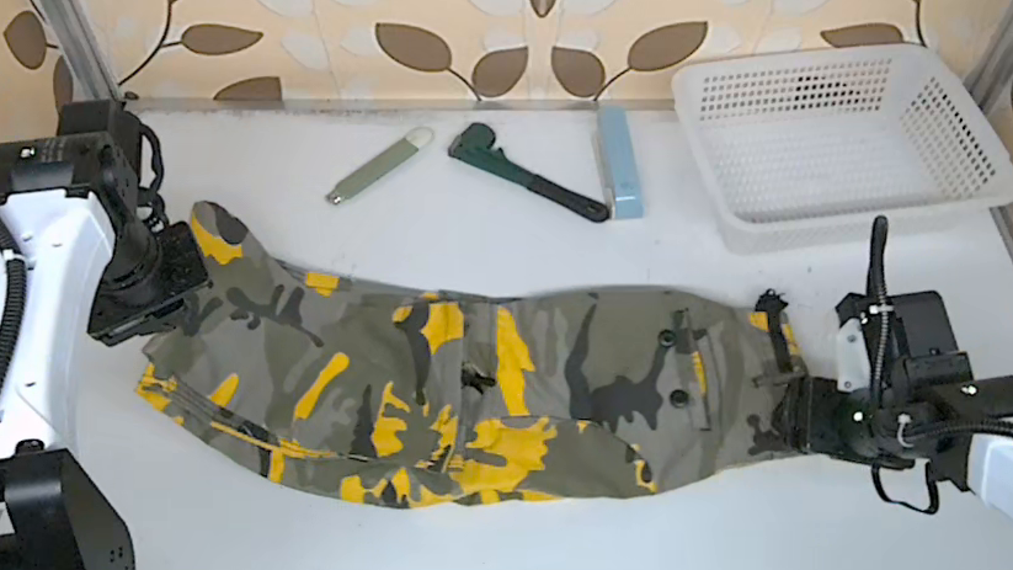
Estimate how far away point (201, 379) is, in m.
0.832
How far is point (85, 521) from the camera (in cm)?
45.0
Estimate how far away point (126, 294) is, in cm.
69.1
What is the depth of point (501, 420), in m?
0.924
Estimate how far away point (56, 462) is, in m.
0.432
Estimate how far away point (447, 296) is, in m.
1.028
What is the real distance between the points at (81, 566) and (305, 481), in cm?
43.8
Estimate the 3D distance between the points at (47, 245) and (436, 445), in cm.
47.2
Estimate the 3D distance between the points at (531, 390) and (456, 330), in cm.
10.1
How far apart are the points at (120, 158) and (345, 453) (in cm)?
40.4
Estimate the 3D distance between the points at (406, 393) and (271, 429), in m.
0.144
